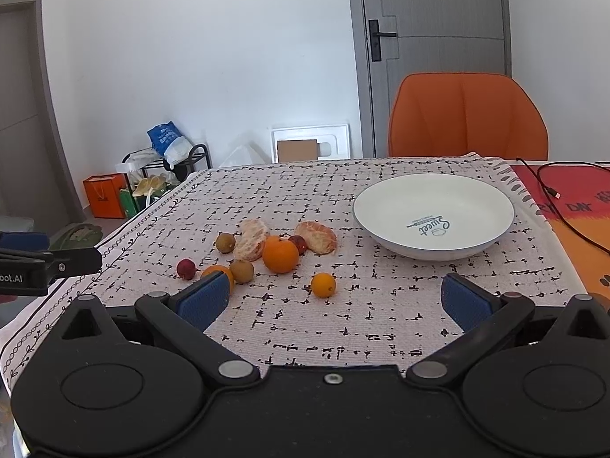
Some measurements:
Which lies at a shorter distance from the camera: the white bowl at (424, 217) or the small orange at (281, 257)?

small orange

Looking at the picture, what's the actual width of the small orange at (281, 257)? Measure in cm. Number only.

4.1

